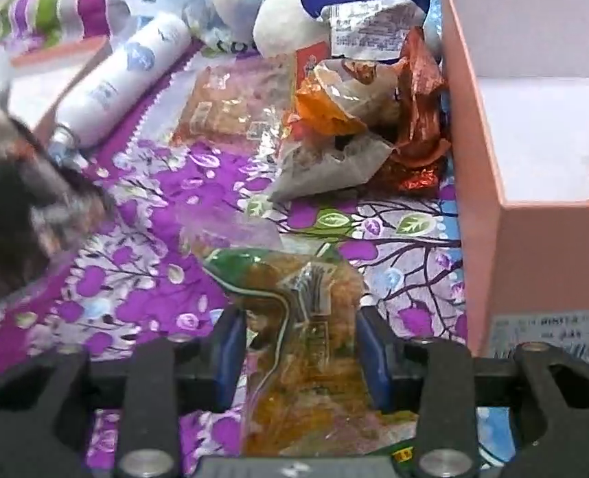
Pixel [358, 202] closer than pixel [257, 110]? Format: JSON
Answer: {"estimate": true}
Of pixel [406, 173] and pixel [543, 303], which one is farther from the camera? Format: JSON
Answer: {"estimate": "pixel [406, 173]"}
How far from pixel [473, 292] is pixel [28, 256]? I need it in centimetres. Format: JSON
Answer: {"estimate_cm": 20.3}
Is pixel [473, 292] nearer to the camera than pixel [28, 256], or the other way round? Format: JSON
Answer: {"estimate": "pixel [28, 256]"}
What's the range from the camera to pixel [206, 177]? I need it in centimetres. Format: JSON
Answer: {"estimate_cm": 40.3}
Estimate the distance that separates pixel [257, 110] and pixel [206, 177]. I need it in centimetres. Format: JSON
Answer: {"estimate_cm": 8.4}
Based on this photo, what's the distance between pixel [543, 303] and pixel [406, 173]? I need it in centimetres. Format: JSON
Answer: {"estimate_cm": 18.4}
